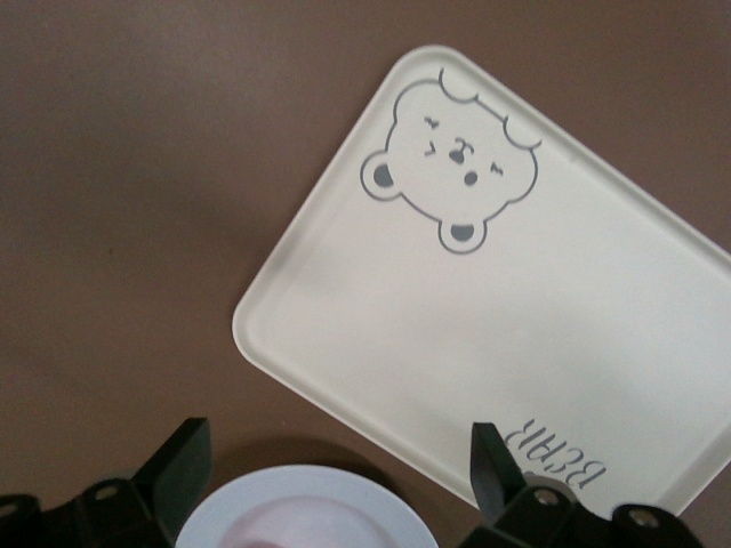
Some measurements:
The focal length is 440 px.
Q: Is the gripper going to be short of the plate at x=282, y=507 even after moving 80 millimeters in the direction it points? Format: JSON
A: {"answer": true}
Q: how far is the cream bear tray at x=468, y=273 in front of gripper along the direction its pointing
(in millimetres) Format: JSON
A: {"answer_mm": 170}
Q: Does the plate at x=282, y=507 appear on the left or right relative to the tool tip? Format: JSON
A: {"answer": "left"}
